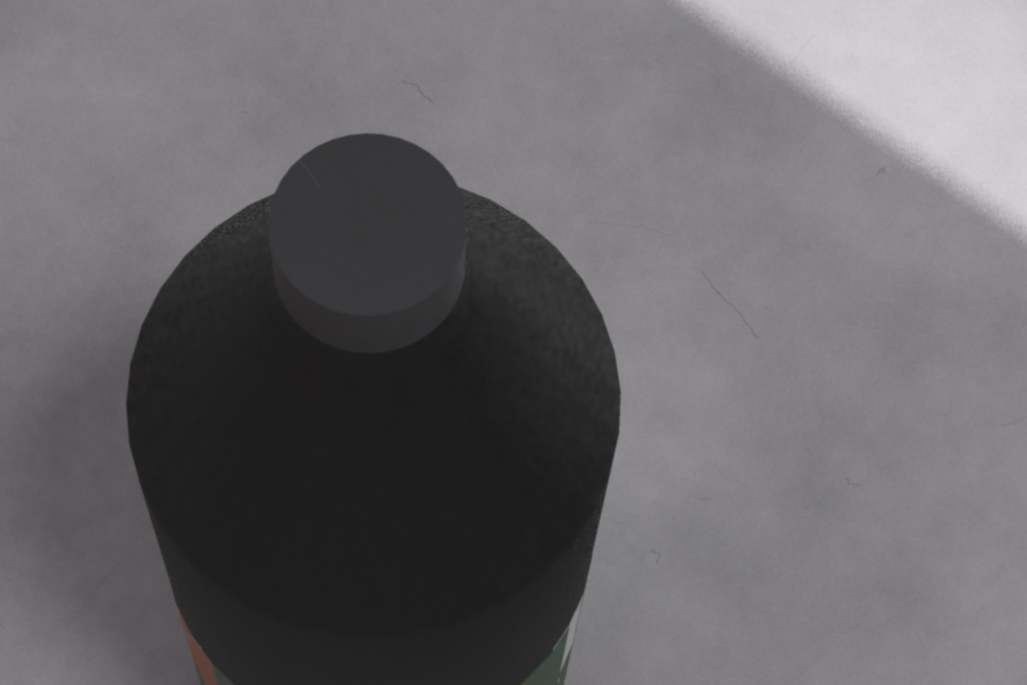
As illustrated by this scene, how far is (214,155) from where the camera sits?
2.466 ft

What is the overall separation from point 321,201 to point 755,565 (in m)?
0.330

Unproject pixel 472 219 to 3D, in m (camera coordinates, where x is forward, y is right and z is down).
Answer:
(0.459, -0.007, -0.021)

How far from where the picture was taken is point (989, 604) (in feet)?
2.341

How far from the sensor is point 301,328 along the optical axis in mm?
419

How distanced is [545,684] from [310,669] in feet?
0.300

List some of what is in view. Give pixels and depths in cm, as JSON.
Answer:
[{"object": "bottle", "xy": [375, 432], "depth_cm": 43.4}]

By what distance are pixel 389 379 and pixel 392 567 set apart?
0.042 metres

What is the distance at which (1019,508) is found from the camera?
2.373 ft

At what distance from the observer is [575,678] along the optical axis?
2.305ft

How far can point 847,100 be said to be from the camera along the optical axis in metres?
0.765

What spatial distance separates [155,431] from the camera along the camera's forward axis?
468 millimetres

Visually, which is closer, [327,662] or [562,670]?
[327,662]

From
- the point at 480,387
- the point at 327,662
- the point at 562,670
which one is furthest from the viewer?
the point at 562,670

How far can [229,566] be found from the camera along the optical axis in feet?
1.522

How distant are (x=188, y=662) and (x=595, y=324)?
25.4 cm

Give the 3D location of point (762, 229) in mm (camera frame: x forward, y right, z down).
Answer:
(750, 69, -31)

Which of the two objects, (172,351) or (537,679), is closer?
(172,351)
